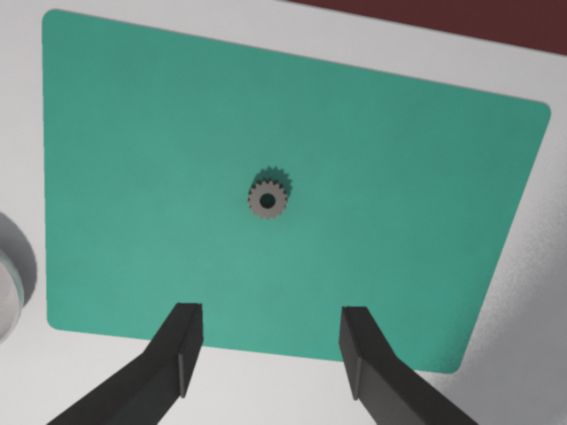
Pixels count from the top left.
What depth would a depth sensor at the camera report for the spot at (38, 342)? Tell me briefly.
37 cm, roughly.
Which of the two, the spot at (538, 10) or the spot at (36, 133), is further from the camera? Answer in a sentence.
The spot at (538, 10), it's more distant.
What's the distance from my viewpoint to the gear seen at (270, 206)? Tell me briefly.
Around 32 cm.
